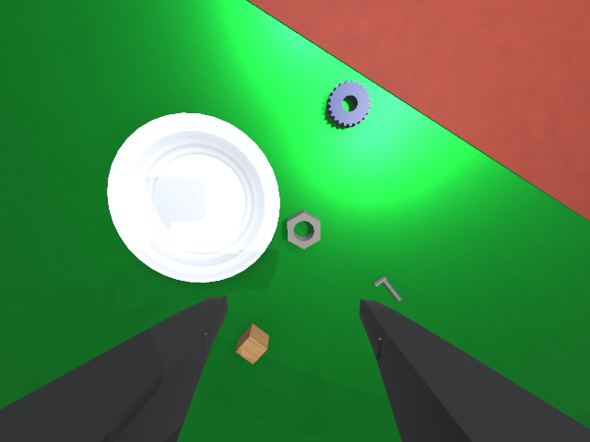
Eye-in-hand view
The plate near <193, 197> appears at a camera distance of 267mm.
The direct distance between the gear near <357, 100> and the nut near <306, 238> works out to 136mm.
From the viewpoint of this photo, the nut near <306, 238> is 271mm away.
From the camera's viewpoint, the farther of the gear near <357, 100> and the hex key near <388, 286> is the hex key.
Relative to the camera, the block near <253, 343> sits at a depth of 280mm.
